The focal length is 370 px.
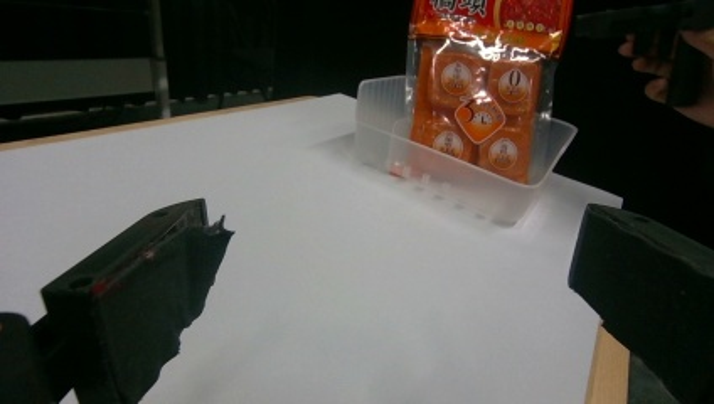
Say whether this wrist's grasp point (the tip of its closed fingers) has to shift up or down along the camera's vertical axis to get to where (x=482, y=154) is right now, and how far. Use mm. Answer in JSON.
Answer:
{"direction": "up", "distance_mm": 62}

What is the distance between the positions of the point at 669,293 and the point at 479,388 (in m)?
0.176

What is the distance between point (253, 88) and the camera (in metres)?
2.676

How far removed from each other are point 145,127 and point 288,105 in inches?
8.90

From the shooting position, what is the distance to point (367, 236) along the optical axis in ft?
1.074

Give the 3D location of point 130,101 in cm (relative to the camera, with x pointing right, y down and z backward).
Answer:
(-127.8, -56.7, -204.6)

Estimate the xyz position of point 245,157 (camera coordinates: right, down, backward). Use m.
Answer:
(-0.130, -0.052, -0.422)

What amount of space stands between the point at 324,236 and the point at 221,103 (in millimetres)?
2410

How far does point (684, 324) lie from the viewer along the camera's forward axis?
0.209ft

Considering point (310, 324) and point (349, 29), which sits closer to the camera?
point (310, 324)

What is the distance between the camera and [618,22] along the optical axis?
350mm

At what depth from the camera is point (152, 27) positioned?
1.542m

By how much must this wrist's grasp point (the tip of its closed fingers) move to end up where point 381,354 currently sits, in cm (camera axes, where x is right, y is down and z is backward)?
(0.5, 8.6, -11.0)

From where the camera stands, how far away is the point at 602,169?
0.940m

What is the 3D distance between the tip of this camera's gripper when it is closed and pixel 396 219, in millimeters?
247

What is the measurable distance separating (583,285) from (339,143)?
0.434 metres

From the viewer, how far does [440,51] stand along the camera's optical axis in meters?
0.411

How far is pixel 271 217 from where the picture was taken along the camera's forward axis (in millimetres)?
327

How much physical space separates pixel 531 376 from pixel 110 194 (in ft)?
1.171

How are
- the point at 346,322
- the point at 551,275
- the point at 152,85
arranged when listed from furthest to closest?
the point at 152,85, the point at 551,275, the point at 346,322

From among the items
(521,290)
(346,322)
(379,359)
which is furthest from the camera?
(521,290)

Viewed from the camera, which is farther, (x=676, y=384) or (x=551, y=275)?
(x=551, y=275)

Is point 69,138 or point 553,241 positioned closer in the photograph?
point 553,241

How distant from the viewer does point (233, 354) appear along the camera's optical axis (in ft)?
0.680

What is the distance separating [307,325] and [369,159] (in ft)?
0.842

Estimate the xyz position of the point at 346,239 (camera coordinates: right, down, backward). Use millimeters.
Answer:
(-10, 32, -317)

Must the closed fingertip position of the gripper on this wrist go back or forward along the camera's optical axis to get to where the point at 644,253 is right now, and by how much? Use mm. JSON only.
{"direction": "back", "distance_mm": 42}
